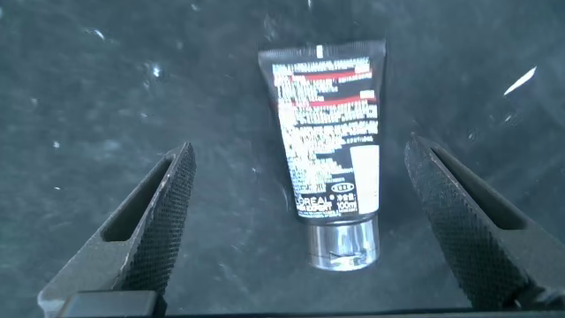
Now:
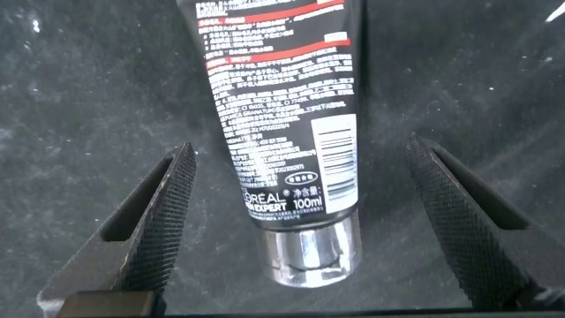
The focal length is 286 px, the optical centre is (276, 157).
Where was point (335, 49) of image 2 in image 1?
[366, 102]
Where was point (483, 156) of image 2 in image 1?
hidden
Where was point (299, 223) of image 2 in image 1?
[339, 220]
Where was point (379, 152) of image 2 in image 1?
[390, 178]
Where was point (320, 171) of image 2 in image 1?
[355, 183]
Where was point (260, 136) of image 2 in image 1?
[315, 157]
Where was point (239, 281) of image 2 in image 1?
[273, 281]
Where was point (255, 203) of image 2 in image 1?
[307, 205]
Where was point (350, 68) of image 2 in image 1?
[375, 115]
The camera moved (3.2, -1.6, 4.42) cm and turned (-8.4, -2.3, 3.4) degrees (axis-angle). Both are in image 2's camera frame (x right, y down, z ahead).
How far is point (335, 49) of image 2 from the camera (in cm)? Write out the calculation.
Match in image 1: (366, 102)
Lens distortion: small
Without the rotation = (366, 102) rotated by (8.4, 2.3, -3.4) degrees = (378, 50)
Shift in x = 378 - 335 = 43 px
Pixels from centre = 378 - 276 = 102 px
Depth = (focal length * move right - pixels from centre * move ahead) / shift = (286 * 3.2 - 102 * 4.42) / 43 = (915.2 - 450.84) / 43 = 464.36 / 43 = 10.8 cm
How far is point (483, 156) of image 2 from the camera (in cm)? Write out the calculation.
Match in image 1: hidden, so can't triangulate
Estimated depth ~ 14.8 cm
